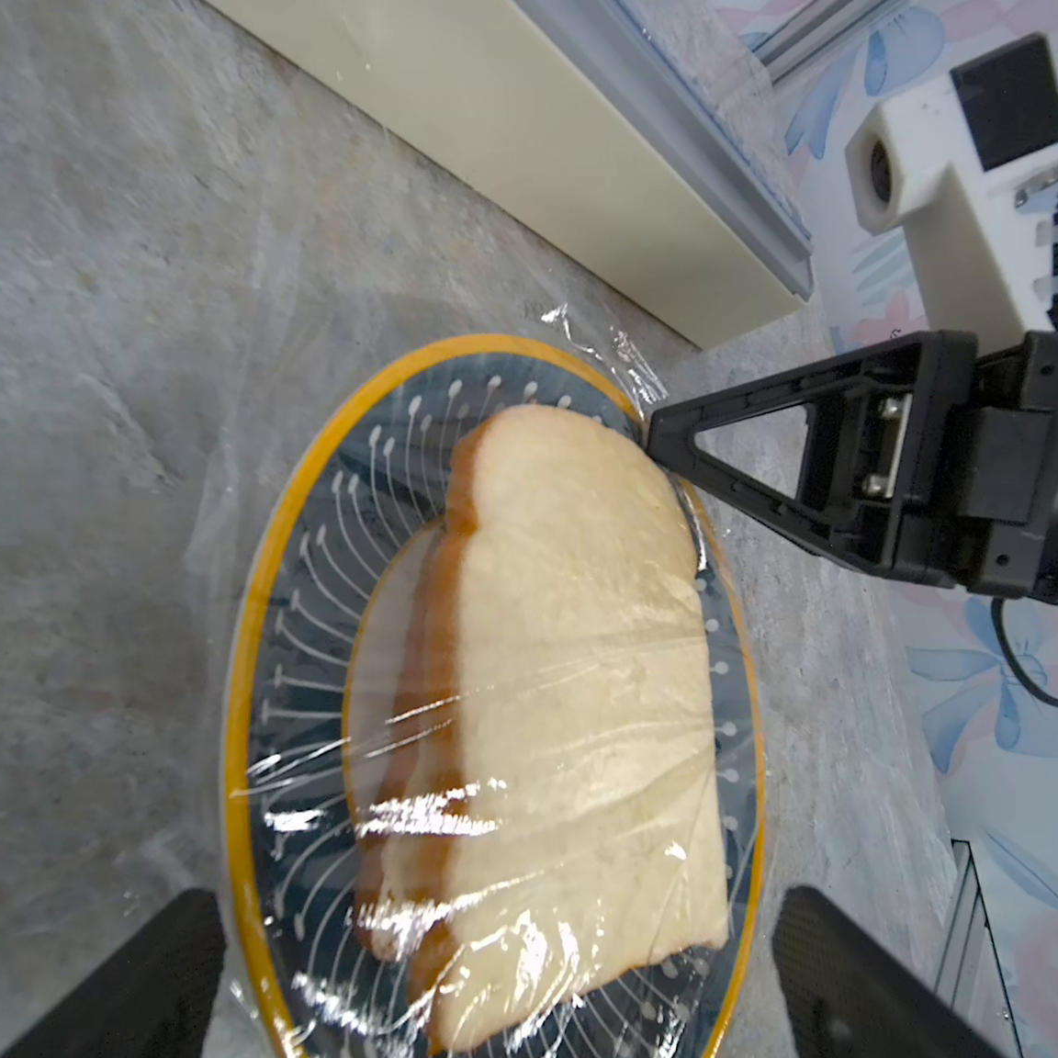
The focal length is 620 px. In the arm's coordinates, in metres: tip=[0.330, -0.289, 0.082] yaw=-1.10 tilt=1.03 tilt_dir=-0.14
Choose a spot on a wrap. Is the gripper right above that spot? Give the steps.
Wrap: pixel (445, 811)
Going straight down, the gripper lands at: (417, 890)
Error right in the picture ≈ 0.004 m
Error up in the picture ≈ 0.012 m
Picture right, in the arm's axes = (cos(yaw), sin(yaw)) = (cos(-1.10), sin(-1.10)) = (0.454, -0.891)
Picture up, in the arm's axes = (-sin(yaw), cos(yaw)) = (0.891, 0.454)
Move = error right · picture right + error up · picture up = 0.004 · (0.454, -0.891) + 0.012 · (0.891, 0.454) = (0.013, 0.002) m
New position = tip + move = (0.330, -0.289) + (0.013, 0.002) = (0.343, -0.287) m
Length of the move = √(0.013² + 0.002²) = 0.013 m
Lined up (within 0.02 m)? 0.013 < 0.02, so yes
